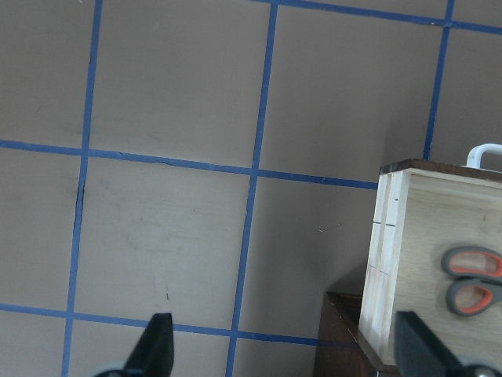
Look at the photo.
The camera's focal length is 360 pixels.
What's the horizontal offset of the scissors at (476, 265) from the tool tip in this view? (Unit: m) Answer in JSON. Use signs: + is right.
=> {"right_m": 0.241}
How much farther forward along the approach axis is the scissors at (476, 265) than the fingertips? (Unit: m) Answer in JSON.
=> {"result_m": 0.245}
